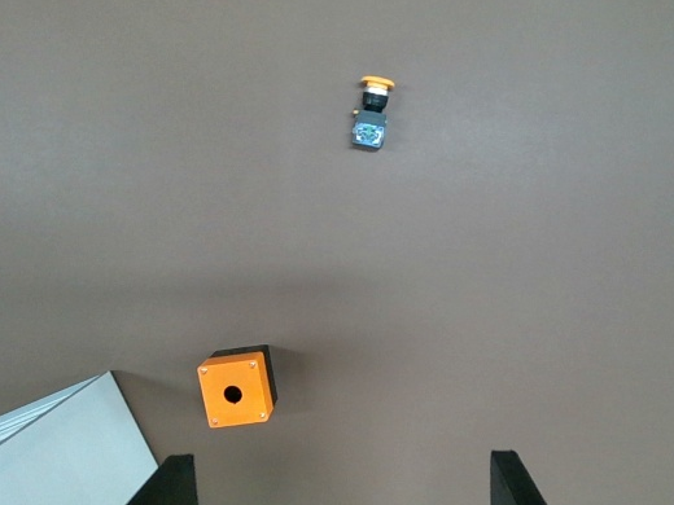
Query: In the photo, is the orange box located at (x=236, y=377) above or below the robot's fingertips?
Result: above
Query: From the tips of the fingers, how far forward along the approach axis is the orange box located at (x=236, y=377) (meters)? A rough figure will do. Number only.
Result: 0.41
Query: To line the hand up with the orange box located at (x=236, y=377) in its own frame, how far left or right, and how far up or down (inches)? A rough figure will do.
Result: left: 6, down: 4
